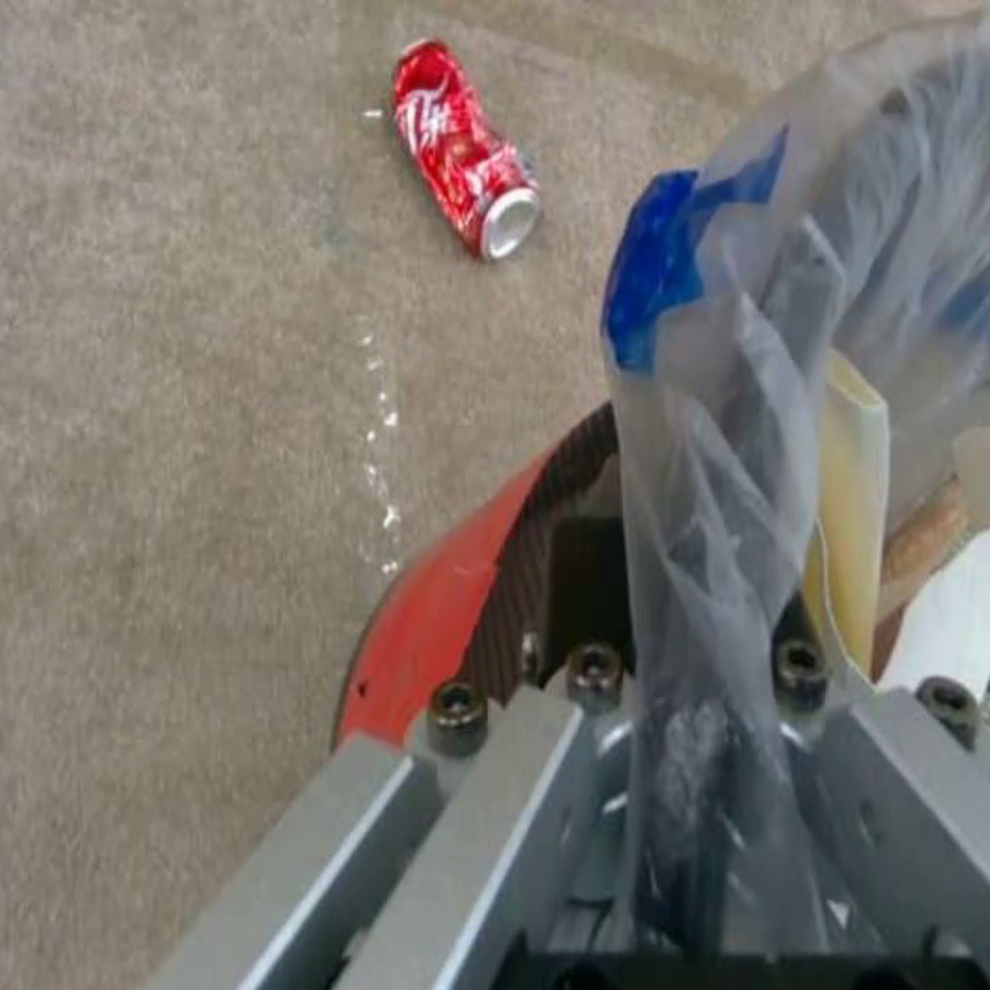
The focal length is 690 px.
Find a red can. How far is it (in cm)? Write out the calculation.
Location: (466, 146)
Edge pixels: (421, 175), (491, 129)
Apparent size = sqrt((491 - 421)**2 + (175 - 129)**2) = 84 px
Real size ~ 6.1 cm
Distance = focal length * real size / apparent size = 690 * 6.1 / 84 = 50.1 cm
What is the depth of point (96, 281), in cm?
42.9
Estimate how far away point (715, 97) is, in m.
0.715
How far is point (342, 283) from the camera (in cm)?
49.4
